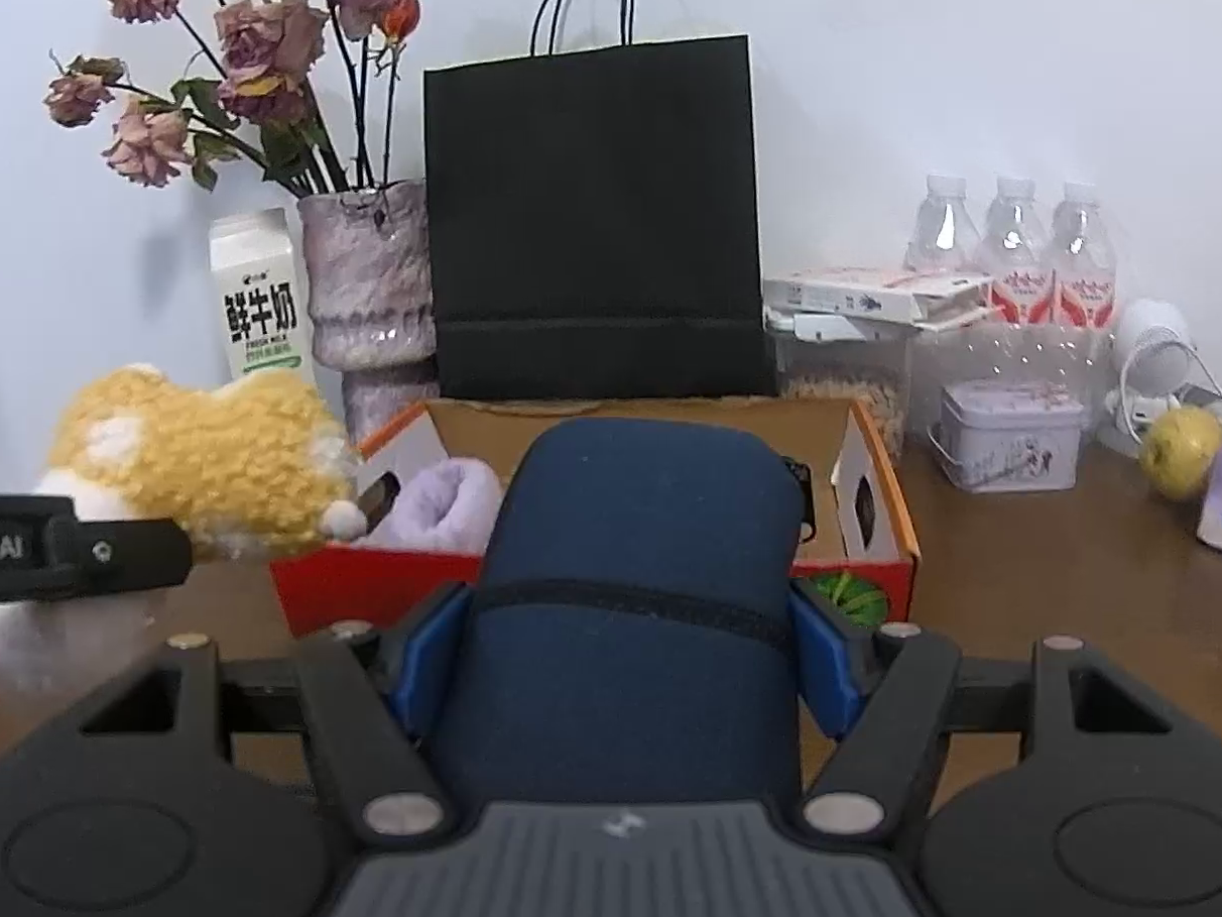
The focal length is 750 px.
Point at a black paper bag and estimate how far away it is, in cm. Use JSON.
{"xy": [600, 225], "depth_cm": 52.5}
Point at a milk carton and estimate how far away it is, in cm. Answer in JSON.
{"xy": [257, 306], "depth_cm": 55.0}
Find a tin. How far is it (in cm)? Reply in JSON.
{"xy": [1013, 437], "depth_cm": 49.1}
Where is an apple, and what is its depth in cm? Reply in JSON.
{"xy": [1185, 452], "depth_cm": 42.5}
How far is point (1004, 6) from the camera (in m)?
0.50
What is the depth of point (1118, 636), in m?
0.33
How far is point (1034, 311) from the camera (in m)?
0.54
